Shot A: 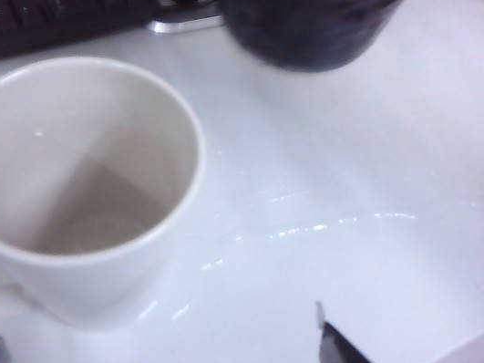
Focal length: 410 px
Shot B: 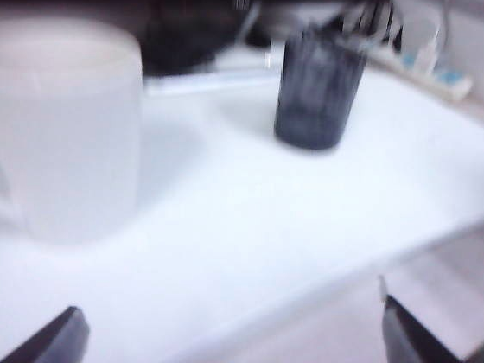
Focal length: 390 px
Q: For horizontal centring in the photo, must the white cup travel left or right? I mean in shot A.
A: right
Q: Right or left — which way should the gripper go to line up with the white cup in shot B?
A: left
